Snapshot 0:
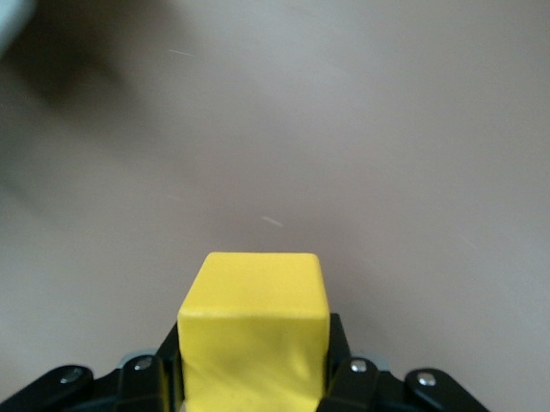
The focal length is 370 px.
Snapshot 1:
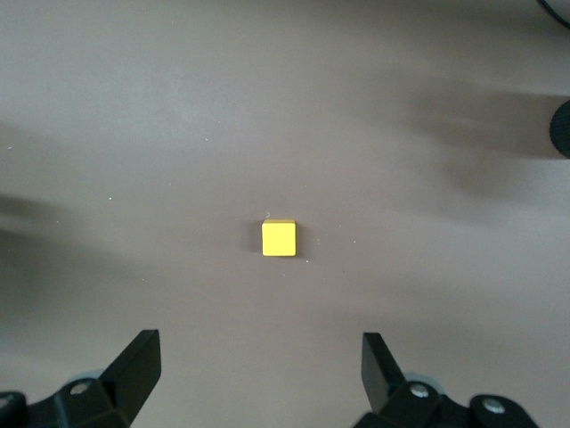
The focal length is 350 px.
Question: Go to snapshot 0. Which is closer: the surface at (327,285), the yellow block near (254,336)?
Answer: the yellow block near (254,336)

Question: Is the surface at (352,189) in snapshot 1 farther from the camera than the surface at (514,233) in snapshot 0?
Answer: yes

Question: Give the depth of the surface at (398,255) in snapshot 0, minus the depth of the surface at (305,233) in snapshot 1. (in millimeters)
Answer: -201 mm

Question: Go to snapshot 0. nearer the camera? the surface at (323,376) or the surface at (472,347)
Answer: the surface at (323,376)

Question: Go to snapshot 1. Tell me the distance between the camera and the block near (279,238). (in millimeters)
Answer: 516 mm

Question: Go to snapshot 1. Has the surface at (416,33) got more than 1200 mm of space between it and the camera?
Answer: no

